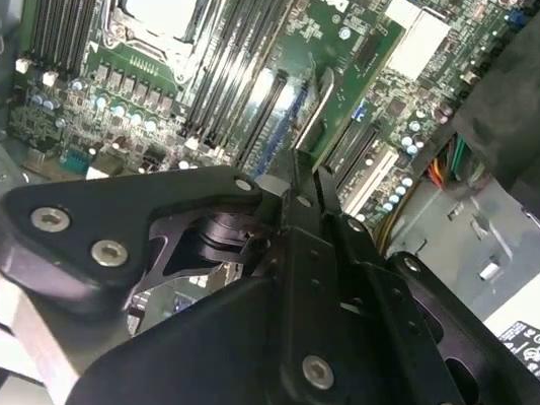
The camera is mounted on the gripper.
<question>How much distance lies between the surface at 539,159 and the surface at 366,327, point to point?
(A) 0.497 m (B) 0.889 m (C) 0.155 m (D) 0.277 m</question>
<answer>(C)</answer>
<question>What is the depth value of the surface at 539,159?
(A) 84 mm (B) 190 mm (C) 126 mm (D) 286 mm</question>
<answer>(B)</answer>
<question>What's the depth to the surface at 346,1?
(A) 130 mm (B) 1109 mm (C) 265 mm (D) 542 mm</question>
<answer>(C)</answer>
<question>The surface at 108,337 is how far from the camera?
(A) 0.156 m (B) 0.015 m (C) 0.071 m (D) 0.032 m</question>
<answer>(C)</answer>
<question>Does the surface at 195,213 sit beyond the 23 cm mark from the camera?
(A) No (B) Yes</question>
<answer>(A)</answer>
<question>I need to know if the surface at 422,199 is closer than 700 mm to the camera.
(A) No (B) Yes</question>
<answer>(B)</answer>
